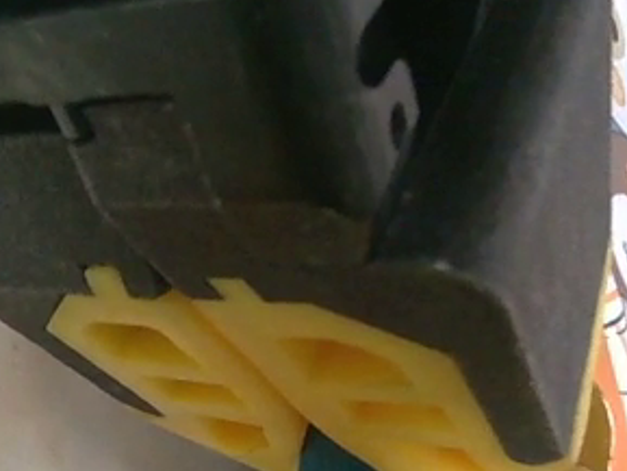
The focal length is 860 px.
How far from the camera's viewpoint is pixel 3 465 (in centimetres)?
14.3

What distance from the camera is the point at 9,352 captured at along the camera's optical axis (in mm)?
151

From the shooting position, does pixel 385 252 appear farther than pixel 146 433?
No

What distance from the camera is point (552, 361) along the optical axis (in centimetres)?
6.9

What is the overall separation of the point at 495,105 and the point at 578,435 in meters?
0.035

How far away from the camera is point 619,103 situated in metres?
0.177

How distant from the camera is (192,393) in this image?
89 mm

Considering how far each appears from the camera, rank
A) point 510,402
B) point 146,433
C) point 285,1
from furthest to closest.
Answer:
1. point 146,433
2. point 510,402
3. point 285,1

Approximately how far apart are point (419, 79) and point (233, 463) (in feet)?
0.417

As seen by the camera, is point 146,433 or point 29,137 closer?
point 29,137

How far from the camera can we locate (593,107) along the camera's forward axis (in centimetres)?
7.9

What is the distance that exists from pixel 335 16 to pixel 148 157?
1.5 centimetres

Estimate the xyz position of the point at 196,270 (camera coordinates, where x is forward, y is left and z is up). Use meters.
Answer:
(0.061, 0.008, -0.003)

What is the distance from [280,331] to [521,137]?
0.023 metres

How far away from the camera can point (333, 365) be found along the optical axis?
0.242 ft

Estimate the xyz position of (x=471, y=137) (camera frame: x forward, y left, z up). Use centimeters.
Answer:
(6.3, -1.1, 0.7)

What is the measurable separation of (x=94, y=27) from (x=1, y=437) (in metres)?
0.118

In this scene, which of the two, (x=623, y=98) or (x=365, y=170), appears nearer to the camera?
(x=365, y=170)

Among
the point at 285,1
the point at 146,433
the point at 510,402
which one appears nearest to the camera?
the point at 285,1

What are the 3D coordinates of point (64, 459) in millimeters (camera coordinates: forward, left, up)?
(151, 45, -41)

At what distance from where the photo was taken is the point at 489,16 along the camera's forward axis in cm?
7.4

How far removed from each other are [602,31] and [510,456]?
1.62 inches

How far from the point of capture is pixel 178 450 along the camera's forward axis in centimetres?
16.8
